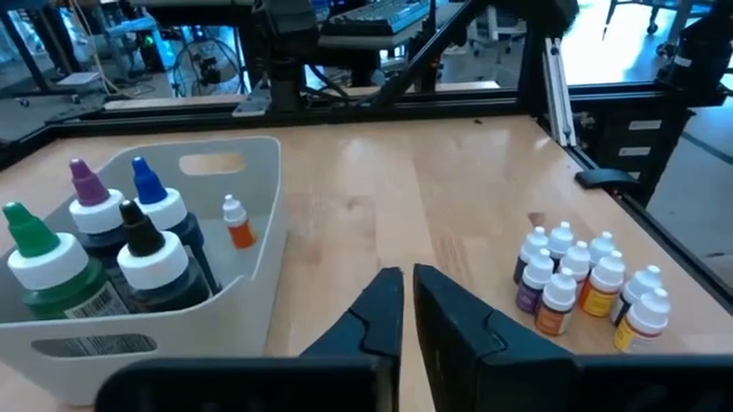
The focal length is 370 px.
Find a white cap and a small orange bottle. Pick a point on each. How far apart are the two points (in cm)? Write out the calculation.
White cap: pixel (151, 270), depth: about 16.9 cm
Small orange bottle: pixel (243, 235), depth: about 31.9 cm
Offset in the image plane: about 1.0 cm
Depth offset = 31.9 - 16.9 = 15.0 cm
Total distance = sqrt(offset in the image plane^2 + depth offset^2) = sqrt(1.0^2 + 15.0^2) = 15.0 cm
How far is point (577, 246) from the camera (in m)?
0.240
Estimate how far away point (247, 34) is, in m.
0.899
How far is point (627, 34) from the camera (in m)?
3.691
